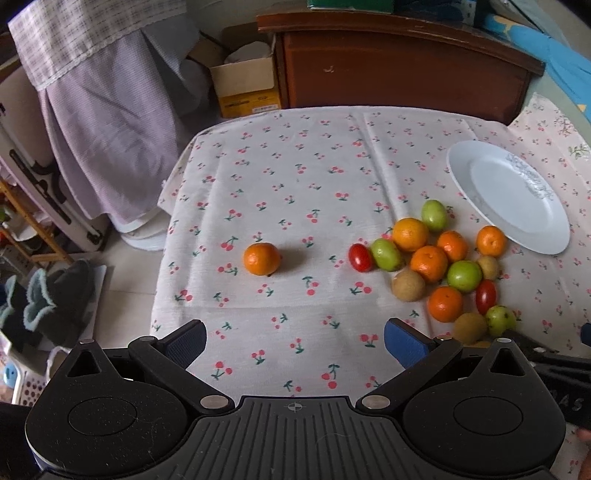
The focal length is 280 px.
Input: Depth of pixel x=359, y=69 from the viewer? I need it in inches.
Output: About 13.3 in
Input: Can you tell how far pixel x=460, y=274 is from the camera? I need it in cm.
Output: About 20.4 cm
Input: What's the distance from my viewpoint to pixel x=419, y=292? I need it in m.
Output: About 0.204 m
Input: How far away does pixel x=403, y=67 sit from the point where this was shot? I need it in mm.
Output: About 327 mm
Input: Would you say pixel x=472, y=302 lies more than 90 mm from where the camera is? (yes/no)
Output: Yes
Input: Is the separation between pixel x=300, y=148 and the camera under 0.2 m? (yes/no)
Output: No
